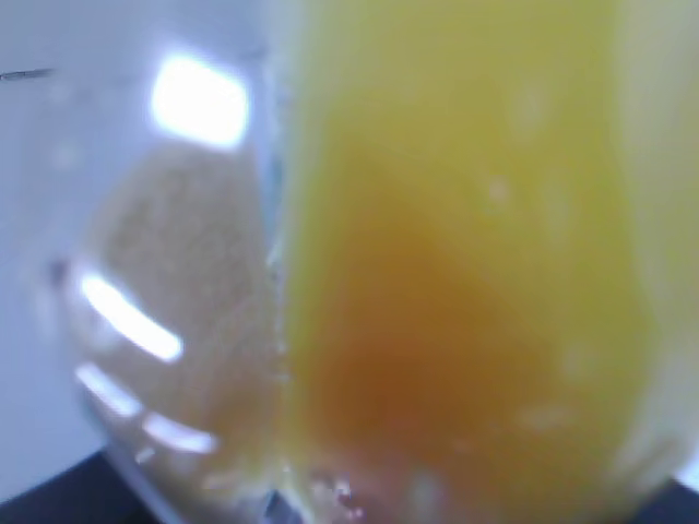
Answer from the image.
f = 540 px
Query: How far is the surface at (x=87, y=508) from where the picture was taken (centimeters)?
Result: 6.3 cm
